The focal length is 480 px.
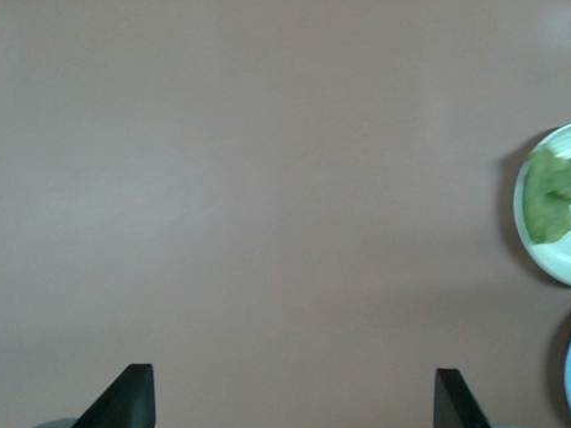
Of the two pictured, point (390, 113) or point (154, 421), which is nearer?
point (154, 421)

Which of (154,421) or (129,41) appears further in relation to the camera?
(129,41)

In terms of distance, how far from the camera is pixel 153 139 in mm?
573

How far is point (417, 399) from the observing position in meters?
0.554

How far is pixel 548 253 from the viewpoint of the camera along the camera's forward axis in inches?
21.15

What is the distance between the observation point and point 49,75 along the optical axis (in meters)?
0.581

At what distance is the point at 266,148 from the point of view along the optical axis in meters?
0.567

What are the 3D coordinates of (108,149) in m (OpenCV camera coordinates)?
(-0.206, -0.076, 0.576)

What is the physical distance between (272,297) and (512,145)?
341 millimetres

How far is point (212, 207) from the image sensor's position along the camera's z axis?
0.568 m

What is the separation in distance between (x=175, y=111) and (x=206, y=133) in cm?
4.5

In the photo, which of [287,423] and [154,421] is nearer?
[154,421]

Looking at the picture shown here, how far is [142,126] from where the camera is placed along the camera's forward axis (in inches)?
22.61

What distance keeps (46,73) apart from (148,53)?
12.1cm

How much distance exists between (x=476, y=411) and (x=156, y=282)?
19.44 inches

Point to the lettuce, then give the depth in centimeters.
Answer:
(551, 194), 53.0 centimeters

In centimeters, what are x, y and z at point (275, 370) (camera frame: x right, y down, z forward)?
(-1.1, 18.4, 56.2)

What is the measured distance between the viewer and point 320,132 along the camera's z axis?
1.852ft
